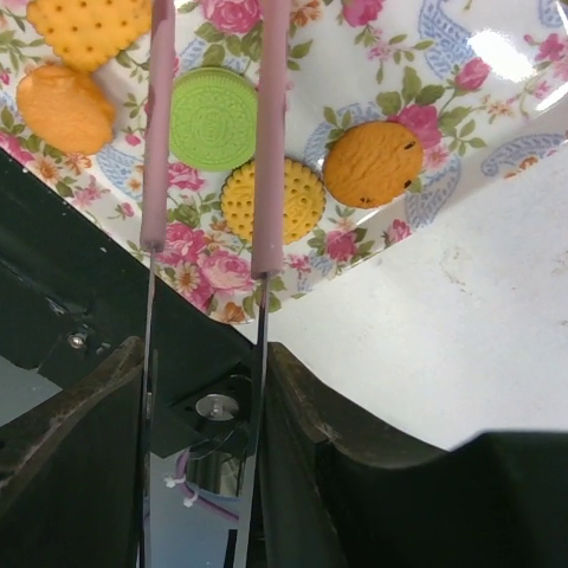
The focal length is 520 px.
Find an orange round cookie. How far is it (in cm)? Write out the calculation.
Position in the image: (374, 156)
Edges: (336, 199), (407, 129)
Size in pixels = sqrt((407 - 336)^2 + (199 - 129)^2) = 100 px
True size: about 4.2 cm
Depth = focal length * true size / size in pixels = 520 * 4.2 / 100 = 21.8 cm
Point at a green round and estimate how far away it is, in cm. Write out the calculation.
Position in the image: (214, 101)
Edges: (210, 171), (216, 68)
Size in pixels = sqrt((216 - 210)^2 + (171 - 68)^2) = 103 px
True size: about 4.4 cm
Depth = focal length * true size / size in pixels = 520 * 4.4 / 103 = 22.2 cm
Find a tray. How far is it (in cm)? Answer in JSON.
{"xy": [497, 76], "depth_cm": 20.4}
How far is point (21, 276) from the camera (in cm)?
29.9
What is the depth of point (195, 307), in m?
0.31
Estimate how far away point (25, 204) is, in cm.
26.8
